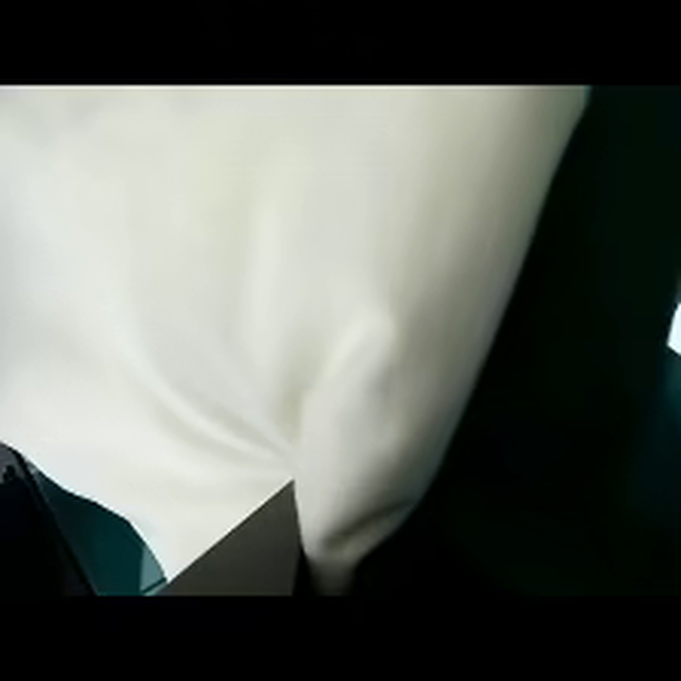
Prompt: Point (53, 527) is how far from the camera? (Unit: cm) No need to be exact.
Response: Roughly 53 centimeters from the viewpoint.

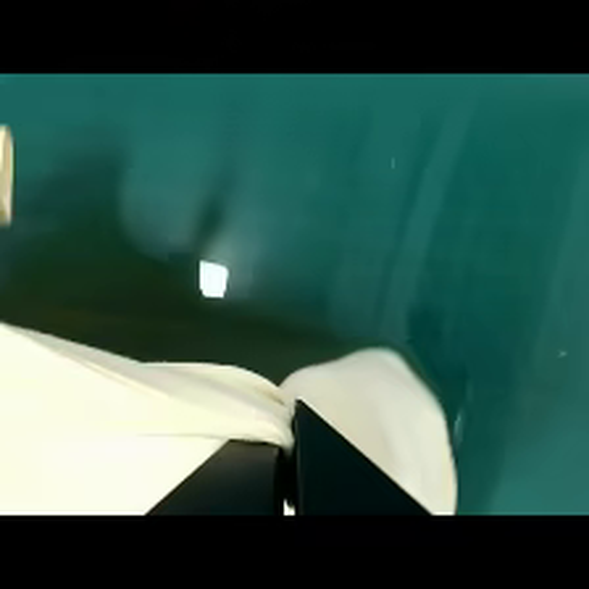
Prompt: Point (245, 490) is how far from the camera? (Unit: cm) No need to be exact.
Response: Roughly 11 centimeters from the viewpoint.

